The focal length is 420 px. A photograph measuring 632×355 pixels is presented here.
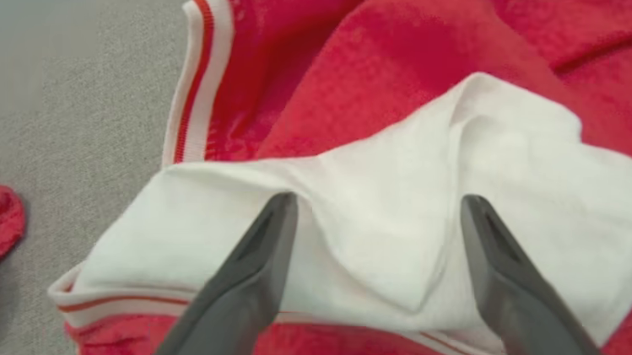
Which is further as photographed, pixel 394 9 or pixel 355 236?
pixel 394 9

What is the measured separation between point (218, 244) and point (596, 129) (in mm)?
133

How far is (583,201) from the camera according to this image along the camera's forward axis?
0.10 metres

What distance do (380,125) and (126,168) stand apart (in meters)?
0.13

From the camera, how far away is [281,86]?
0.18 metres

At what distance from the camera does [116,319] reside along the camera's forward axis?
12.4cm

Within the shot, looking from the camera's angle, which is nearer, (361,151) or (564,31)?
(361,151)

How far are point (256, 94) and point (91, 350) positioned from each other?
4.16 inches

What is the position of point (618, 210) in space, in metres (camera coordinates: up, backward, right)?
(-0.008, -0.097, 0.078)

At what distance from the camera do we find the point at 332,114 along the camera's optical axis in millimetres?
147

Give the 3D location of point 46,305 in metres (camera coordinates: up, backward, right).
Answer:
(-0.054, -0.182, -0.112)

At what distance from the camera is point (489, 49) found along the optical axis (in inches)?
4.87

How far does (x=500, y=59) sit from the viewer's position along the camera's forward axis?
4.85 inches

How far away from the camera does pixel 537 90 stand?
0.400 ft

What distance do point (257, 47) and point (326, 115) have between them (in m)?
0.04

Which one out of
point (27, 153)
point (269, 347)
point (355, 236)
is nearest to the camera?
point (355, 236)

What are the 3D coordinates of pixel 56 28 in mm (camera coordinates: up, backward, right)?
(110, -323, -189)

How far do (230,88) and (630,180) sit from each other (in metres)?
0.14

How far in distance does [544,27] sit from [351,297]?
128 millimetres

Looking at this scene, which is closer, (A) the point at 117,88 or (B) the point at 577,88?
(B) the point at 577,88

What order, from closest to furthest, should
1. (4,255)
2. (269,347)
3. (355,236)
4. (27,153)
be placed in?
1. (355,236)
2. (269,347)
3. (4,255)
4. (27,153)

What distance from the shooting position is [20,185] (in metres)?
0.23

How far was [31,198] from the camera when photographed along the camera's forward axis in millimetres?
220
